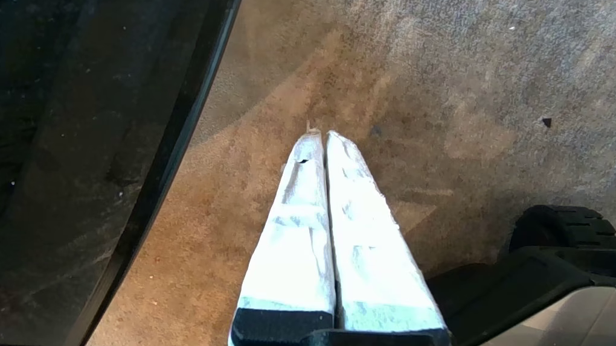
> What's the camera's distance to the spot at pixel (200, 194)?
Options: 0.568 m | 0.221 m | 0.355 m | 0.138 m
0.568 m
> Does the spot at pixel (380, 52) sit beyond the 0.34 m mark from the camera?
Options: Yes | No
Yes
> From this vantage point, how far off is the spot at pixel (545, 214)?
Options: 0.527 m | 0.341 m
0.527 m
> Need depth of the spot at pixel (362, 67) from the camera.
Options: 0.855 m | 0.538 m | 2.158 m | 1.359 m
0.538 m
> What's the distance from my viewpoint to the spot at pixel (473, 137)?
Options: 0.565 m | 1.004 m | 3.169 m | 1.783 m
0.565 m
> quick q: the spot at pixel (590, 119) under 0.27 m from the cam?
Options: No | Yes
No
